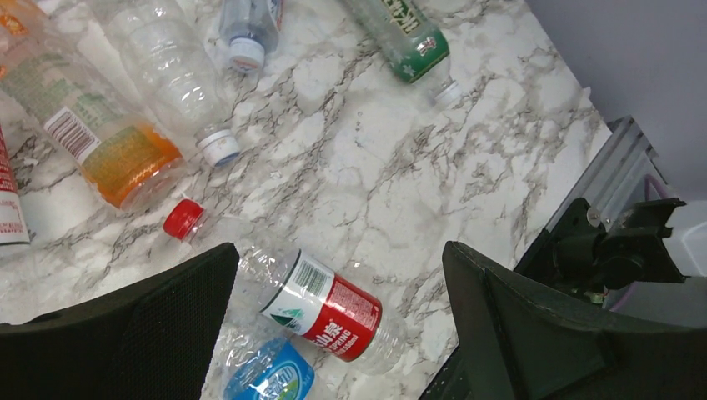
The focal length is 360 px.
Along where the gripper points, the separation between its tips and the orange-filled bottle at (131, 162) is 4.2 inches.
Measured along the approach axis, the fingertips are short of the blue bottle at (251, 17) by 10.2 inches.
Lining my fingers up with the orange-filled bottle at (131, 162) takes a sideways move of 6.0 inches left.
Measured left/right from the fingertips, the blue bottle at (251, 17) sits 3.4 inches left.
